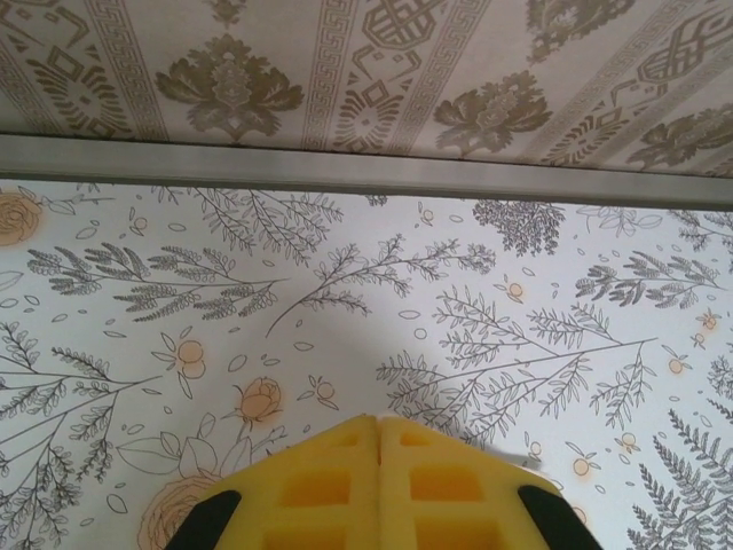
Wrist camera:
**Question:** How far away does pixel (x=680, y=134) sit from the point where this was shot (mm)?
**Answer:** 278

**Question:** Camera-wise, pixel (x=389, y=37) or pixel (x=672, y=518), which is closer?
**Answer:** pixel (x=389, y=37)

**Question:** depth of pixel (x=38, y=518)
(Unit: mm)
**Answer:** 172

